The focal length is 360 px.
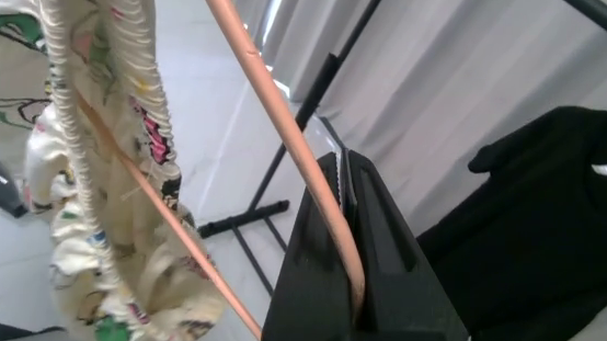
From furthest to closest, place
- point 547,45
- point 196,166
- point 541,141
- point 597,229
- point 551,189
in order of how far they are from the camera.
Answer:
point 196,166 > point 547,45 > point 541,141 > point 551,189 > point 597,229

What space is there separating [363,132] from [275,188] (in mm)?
529

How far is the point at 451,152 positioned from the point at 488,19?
20.01 inches

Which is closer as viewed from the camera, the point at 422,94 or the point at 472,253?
the point at 472,253

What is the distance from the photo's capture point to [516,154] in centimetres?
73.4

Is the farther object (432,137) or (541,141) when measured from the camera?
(432,137)

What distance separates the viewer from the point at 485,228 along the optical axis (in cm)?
68.9

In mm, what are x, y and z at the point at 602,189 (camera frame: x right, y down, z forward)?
(423, 26, 487)

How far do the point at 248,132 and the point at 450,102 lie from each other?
90.6 cm

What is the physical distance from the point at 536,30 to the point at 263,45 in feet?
4.619

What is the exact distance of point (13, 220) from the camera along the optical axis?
3.363ft

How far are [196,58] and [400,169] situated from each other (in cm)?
119.8

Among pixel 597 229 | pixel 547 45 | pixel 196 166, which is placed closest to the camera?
pixel 597 229

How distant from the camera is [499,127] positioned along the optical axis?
1.256 meters

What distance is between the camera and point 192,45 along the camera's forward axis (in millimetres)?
1934

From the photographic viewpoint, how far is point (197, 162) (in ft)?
4.774

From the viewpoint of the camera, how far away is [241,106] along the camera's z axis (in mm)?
1789

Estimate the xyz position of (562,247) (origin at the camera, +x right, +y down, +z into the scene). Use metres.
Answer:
(0.375, 0.111, 0.499)

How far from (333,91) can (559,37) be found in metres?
1.028

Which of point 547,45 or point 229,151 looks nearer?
point 547,45

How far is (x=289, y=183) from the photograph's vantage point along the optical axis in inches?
62.69

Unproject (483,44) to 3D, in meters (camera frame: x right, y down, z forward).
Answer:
(0.639, -0.447, 1.238)

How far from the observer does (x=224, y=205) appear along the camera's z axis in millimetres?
1374
